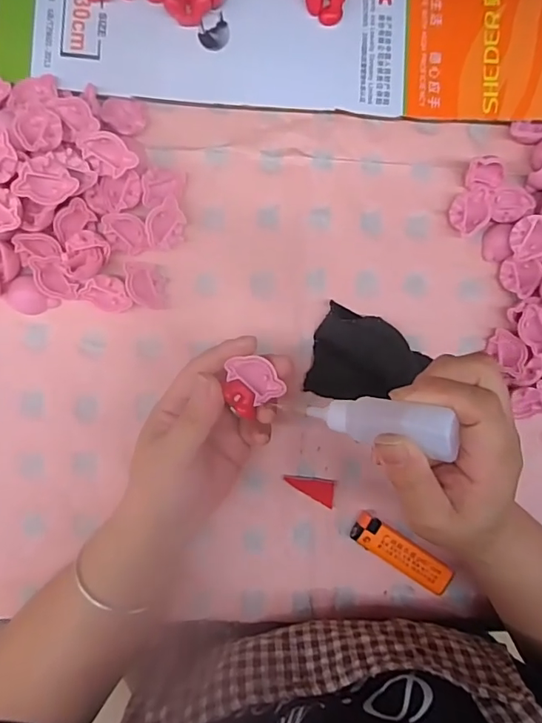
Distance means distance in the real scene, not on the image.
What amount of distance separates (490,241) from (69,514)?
37.2 cm

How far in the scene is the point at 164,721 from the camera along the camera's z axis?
281 mm

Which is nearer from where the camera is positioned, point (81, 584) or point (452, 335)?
point (81, 584)

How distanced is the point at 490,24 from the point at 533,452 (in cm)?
32.0

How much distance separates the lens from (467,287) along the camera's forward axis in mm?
375

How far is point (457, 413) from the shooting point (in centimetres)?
21.7

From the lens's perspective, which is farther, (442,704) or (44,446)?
(44,446)

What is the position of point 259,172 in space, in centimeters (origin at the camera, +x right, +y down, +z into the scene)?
(-0.8, -14.0, 36.2)

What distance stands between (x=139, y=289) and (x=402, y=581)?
0.293 m

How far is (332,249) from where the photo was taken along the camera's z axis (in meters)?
0.365

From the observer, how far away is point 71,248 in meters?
0.339

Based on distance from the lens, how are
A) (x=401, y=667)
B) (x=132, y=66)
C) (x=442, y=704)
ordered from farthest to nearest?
(x=132, y=66) → (x=442, y=704) → (x=401, y=667)

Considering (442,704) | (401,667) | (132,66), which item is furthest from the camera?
(132,66)

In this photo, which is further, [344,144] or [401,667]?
[344,144]

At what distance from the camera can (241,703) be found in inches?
10.73

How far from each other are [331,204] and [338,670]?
309mm

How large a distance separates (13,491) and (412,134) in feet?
1.296

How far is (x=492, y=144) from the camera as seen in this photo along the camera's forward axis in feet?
1.218

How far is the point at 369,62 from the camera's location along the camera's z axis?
0.354 meters

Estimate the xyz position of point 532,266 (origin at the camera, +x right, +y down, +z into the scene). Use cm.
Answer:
(19.3, -7.0, 36.0)

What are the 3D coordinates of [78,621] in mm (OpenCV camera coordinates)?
(-117, 159, 298)

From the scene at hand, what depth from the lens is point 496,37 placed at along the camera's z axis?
0.357 metres

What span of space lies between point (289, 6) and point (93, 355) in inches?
11.37
